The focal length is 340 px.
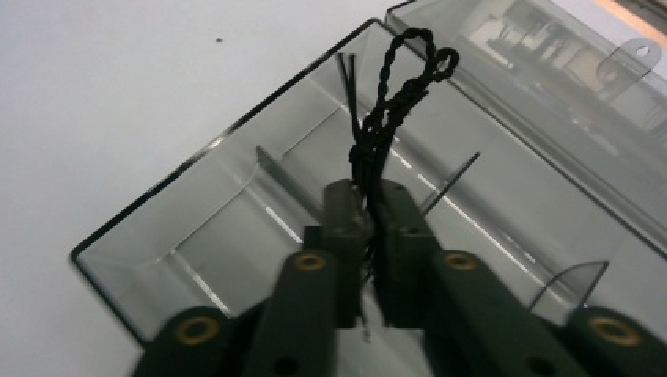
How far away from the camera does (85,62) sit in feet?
0.515

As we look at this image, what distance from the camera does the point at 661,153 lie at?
172 mm

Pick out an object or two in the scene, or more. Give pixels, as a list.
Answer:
- clear plastic compartment box [197,215]
- black twisted cord [392,98]

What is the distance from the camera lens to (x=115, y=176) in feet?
0.464

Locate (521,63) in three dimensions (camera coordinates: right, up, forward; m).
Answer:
(0.102, 0.068, 0.183)

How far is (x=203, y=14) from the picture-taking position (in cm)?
17.2

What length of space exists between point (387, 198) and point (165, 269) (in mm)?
91

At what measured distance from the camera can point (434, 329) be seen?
0.069m

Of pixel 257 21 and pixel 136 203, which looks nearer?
pixel 136 203

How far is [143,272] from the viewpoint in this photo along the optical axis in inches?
5.11

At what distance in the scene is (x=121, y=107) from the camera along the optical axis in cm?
15.2

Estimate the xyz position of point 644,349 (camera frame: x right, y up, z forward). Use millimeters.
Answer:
(47, -24, 51)

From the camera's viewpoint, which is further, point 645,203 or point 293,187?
point 645,203

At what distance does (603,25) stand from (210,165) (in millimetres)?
238

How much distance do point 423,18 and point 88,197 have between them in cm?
18.4

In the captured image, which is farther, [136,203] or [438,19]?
[438,19]

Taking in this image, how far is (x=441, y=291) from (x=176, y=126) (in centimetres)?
13.3

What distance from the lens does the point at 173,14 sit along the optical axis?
170 millimetres
